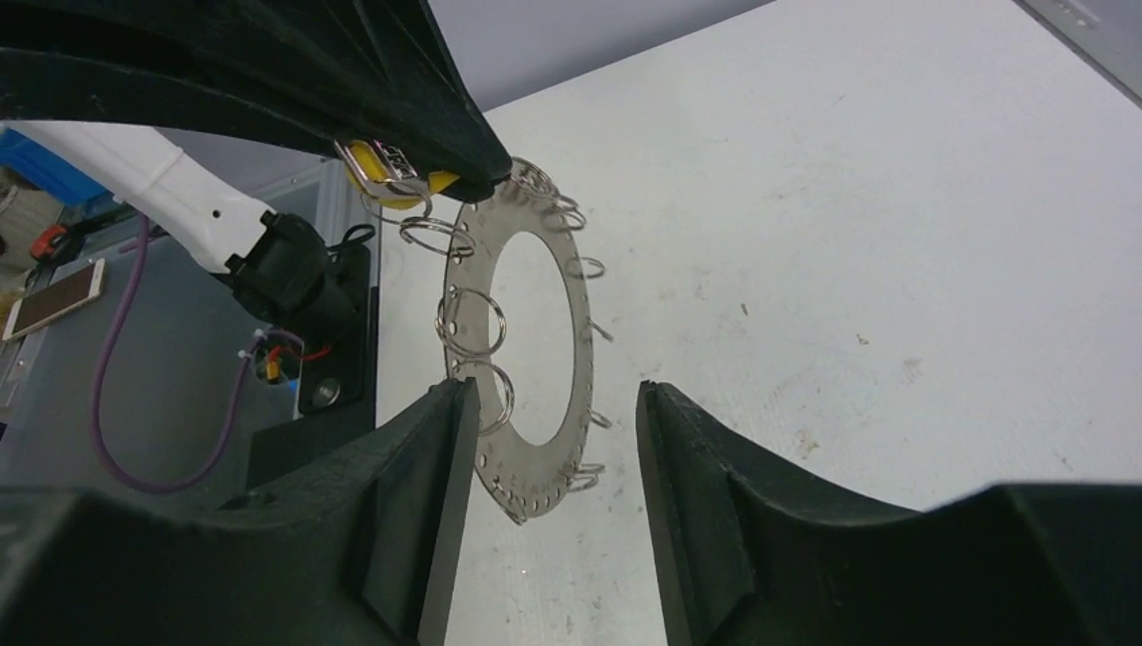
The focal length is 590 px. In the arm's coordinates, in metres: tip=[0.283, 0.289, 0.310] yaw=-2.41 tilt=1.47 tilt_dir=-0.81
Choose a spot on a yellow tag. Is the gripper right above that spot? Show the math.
Yellow tag: pixel (442, 178)
Spot straight below the gripper: (690, 591)
Gap right in the image ≈ -0.025 m
Gap up in the image ≈ 0.056 m
Image right, in the arm's axes = (cos(yaw), sin(yaw)) = (cos(-2.41), sin(-2.41)) = (-0.744, -0.668)
Image up, in the arm's axes = (-sin(yaw), cos(yaw)) = (0.668, -0.744)
Move = gap right × image right + gap up × image up = -0.025 × (-0.744, -0.668) + 0.056 × (0.668, -0.744) = (0.056, -0.025) m
New position = tip + move = (0.283, 0.289) + (0.056, -0.025) = (0.339, 0.264) m
Distance to move = √(0.056² + (-0.025)²) = 0.061 m
Lined up (within 0.02 m)? 0.061 ≥ 0.02, so no
